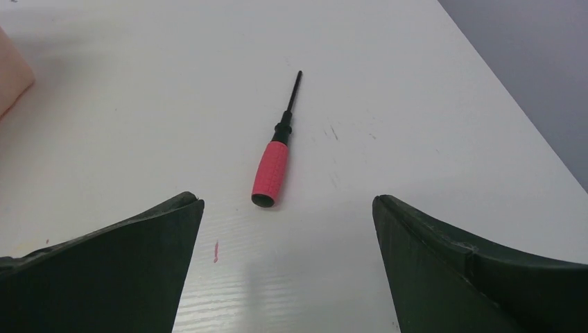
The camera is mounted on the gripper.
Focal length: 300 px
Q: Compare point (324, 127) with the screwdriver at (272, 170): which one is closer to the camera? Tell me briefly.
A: Depth-wise, of point (324, 127) and the screwdriver at (272, 170), the nearer is the screwdriver at (272, 170).
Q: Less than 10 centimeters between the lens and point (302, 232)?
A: no
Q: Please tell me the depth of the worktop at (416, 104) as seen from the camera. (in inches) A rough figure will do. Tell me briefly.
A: The distance between the lens and the worktop at (416, 104) is 12 inches.
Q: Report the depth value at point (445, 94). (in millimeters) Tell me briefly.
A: Relative to the camera, point (445, 94) sits at a depth of 298 millimeters.
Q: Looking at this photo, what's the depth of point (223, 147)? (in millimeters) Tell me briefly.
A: From the lens, point (223, 147) is about 276 millimeters away.
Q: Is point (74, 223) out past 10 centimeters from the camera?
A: yes
